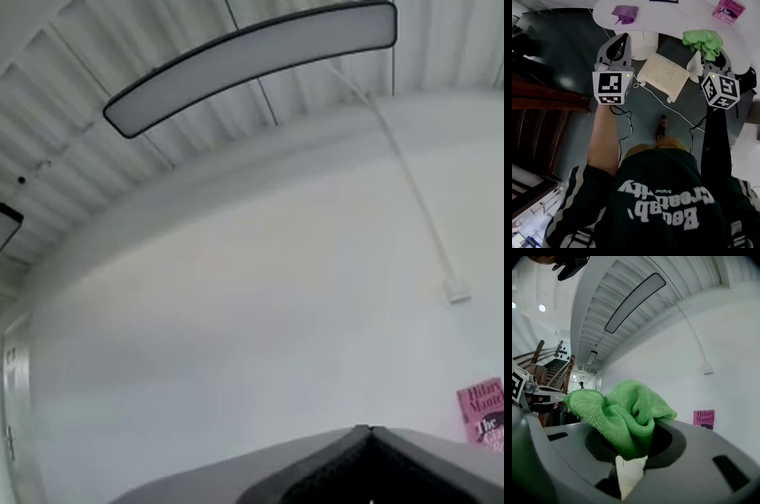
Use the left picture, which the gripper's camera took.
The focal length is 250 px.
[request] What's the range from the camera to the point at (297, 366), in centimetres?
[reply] 86.6 centimetres
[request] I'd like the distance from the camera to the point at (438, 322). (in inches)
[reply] 27.1 inches
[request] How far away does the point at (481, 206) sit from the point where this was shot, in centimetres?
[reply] 79.1 centimetres
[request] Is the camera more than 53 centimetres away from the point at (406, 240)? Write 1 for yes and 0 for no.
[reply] 1
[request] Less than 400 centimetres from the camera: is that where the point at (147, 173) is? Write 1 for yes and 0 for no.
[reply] 1
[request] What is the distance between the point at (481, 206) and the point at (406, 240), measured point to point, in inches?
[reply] 15.3 inches
